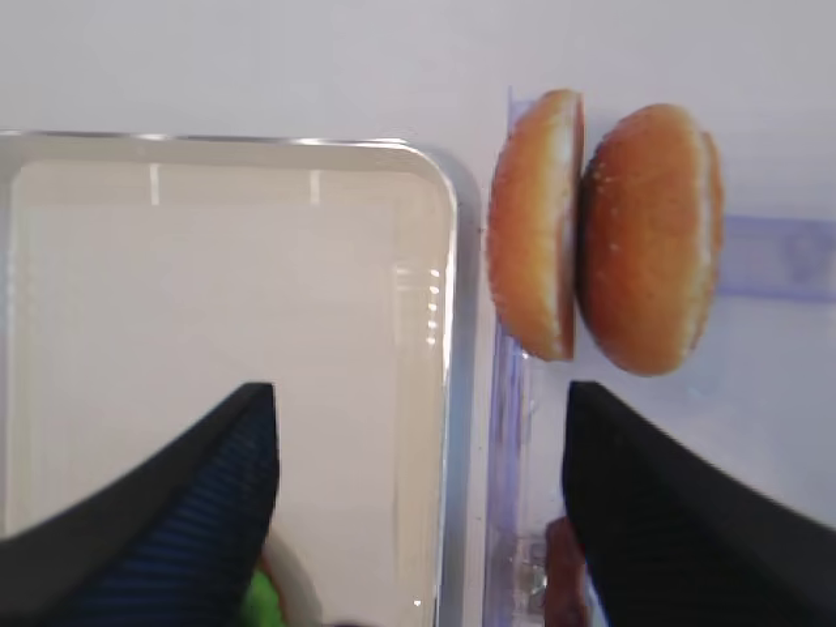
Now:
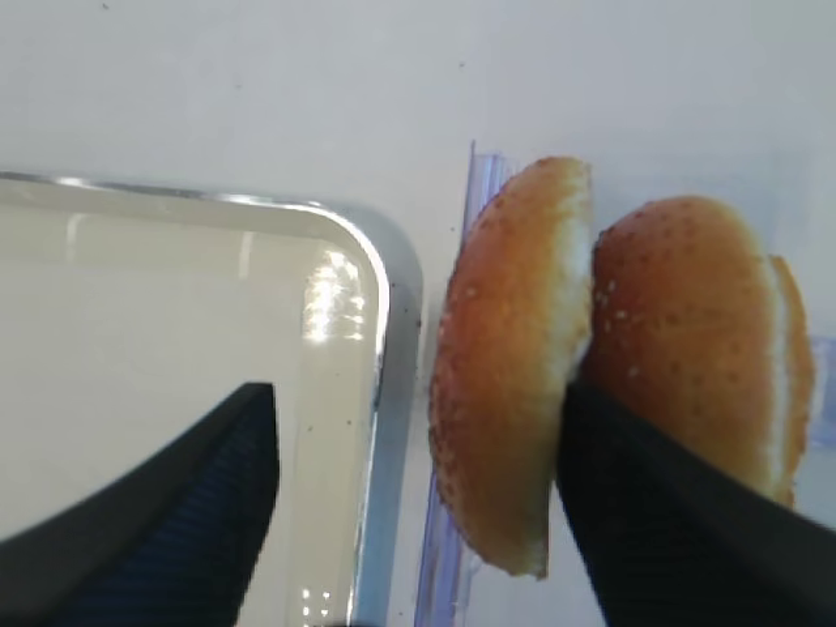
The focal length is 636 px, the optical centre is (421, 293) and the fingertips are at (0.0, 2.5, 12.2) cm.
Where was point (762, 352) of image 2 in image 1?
[689, 185]
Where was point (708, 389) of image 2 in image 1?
[657, 211]
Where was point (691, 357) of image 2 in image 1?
[647, 194]
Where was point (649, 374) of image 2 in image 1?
[624, 210]
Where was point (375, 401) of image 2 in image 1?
[451, 286]
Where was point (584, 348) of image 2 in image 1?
[568, 201]
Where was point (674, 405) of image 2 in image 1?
[639, 225]
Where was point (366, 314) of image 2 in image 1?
[441, 226]
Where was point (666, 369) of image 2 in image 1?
[633, 204]
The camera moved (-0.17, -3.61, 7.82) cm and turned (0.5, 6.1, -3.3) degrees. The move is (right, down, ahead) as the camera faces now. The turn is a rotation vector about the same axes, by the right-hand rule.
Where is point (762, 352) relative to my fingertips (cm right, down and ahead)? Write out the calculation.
In image 1: (689, 185)
Lens distortion: small
Without the rotation = (689, 185) rotated by (-0.5, -6.1, 3.3) degrees = (617, 208)
Disparity in x = 617 - 762 = -145 px
Pixels from centre = 617 - 421 = 196 px
Depth = (focal length · move right - pixels from centre · move ahead) / disparity = (636 · (-0.17) - 196 · 7.82) / (-145) = (-108.12 - 1532.72) / (-145) = -1640.84 / (-145) = 11.3 cm
Right of the camera = (x - centre x) · depth / focal length = (762 - 421) · 11.3 / 636 = 6.1 cm
Down from the camera = (y - centre y) · depth / focal length = (352 - 293) · 11.3 / 636 = 1.0 cm
Offset = (right, down, depth) - fingertips = (6.1, 1.0, 11.3) - (0.0, 2.5, 12.2) = (6.1, -1.5, -0.9) cm
Between the fingers? no
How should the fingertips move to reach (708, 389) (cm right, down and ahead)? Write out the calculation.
In image 1: (657, 211)
Lens distortion: small
Without the rotation = (657, 211) rotated by (-0.5, -6.1, 3.3) degrees = (586, 231)
Disparity in y = 231 - 389 = -158 px
Pixels from centre = 231 - 293 = -62 px
Depth = (focal length · move down - pixels from centre · move ahead) / disparity = (636 · (-3.61) - (-62) · 7.82) / (-158) = (-2295.96 - (-484.84)) / (-158) = -1811.12 / (-158) = 11.5 cm
Right of the camera = (x - centre x) · depth / focal length = (708 - 421) · 11.5 / 636 = 5.2 cm
Down from the camera = (y - centre y) · depth / focal length = (389 - 293) · 11.5 / 636 = 1.7 cm
Offset = (right, down, depth) - fingertips = (5.2, 1.7, 11.5) - (0.0, 2.5, 12.2) = (5.2, -0.8, -0.7) cm
Between the fingers? no
